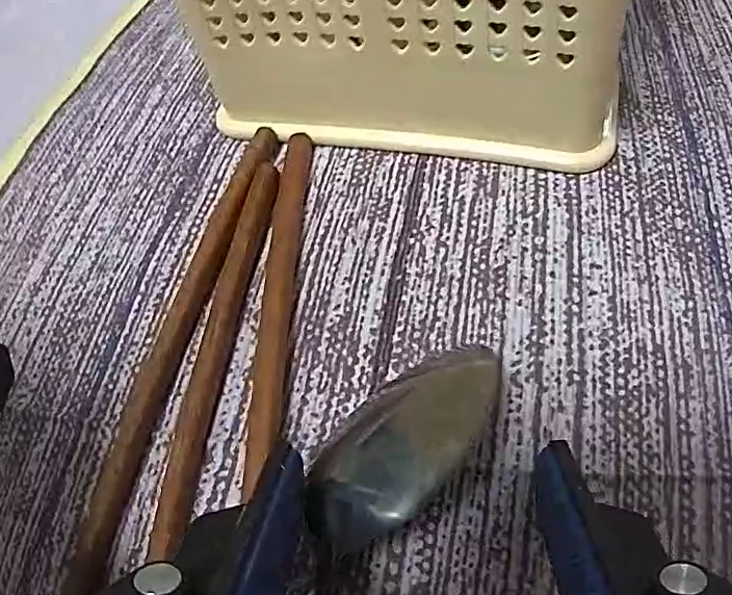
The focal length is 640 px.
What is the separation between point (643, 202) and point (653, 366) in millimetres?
53

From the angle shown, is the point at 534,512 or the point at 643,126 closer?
the point at 534,512

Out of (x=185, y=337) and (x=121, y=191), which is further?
(x=121, y=191)

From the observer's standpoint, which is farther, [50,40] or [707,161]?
[50,40]

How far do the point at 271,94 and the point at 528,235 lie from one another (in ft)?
0.298

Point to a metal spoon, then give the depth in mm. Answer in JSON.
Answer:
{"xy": [410, 443], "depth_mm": 124}

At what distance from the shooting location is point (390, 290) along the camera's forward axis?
161 mm

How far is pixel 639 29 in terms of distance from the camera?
0.217m

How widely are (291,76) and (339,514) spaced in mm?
127

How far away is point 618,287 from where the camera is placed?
150 mm

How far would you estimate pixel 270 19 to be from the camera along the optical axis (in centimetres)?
17.0

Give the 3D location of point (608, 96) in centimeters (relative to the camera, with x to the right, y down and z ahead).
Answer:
(6.6, -5.5, 16.1)

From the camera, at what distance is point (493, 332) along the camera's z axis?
0.149 m

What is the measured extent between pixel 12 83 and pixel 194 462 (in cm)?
23.8

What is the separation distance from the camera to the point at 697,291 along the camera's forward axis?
0.476 ft

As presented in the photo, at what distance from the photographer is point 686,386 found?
0.131 meters

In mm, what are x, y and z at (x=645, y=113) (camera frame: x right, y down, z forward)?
(89, -60, 187)

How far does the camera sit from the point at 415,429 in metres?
0.125
